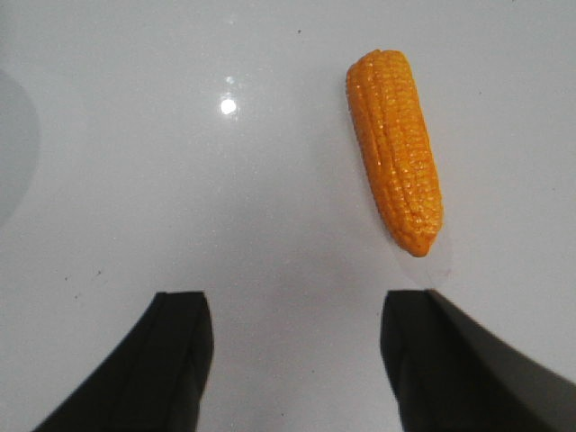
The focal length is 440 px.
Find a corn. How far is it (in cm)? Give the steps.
Position in the image: (382, 94)
Opposite edges: (371, 52), (422, 256)
Apparent size = √((422 − 371)² + (256 − 52)²) = 210 px
True size ≈ 13.5 cm
Distance from the camera = focal length × true size / apparent size = 440 × 13.5 / 210 = 28.3 cm
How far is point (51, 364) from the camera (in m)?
0.288
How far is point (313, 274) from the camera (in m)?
0.292
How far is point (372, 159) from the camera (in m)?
0.279
